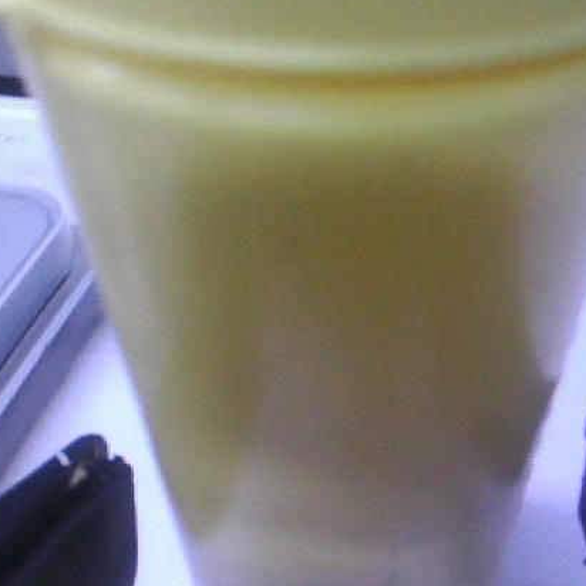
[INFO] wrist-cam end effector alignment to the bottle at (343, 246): 0.2 cm to the left, 4.1 cm up
